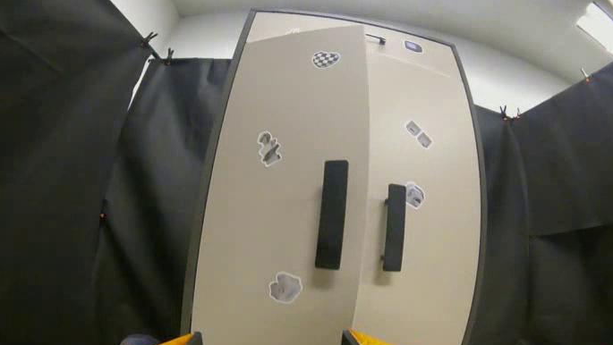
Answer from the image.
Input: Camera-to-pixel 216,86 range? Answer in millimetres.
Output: Approximately 1105mm.
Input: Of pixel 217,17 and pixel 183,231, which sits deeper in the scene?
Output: Pixel 217,17.
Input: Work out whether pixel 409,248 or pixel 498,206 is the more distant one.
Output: Pixel 498,206.
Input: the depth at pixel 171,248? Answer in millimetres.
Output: Approximately 848mm.
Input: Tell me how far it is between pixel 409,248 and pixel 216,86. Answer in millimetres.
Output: Approximately 1027mm.
